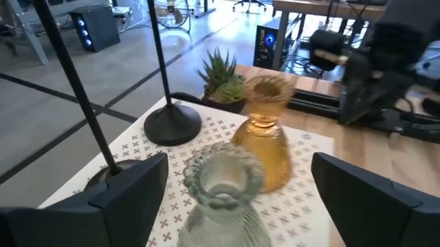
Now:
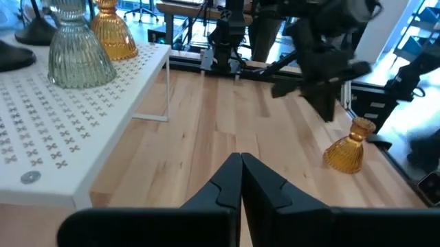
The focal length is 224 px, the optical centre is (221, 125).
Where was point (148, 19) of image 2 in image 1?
[256, 9]
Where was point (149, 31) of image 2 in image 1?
[258, 27]
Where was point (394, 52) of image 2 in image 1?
out of view
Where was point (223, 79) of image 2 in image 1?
[371, 133]
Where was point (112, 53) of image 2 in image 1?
hidden
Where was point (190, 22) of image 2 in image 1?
[303, 15]
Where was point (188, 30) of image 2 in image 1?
[299, 24]
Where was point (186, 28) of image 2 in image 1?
[298, 21]
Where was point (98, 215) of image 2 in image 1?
on the gripper
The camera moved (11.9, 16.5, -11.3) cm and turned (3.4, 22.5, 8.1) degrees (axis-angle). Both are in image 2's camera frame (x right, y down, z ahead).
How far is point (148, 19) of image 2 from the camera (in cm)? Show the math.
Match in image 1: (256, 9)
Lens distortion: small
Without the rotation = (256, 9) rotated by (-3.4, -22.5, -8.1) degrees = (151, 25)
Shift in y = 25 - 19 = 6 px, too small to triangulate
Depth ≈ 410.2 cm
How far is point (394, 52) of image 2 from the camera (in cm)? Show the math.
Match in image 1: out of view, so can't triangulate
Depth ≈ 379.5 cm
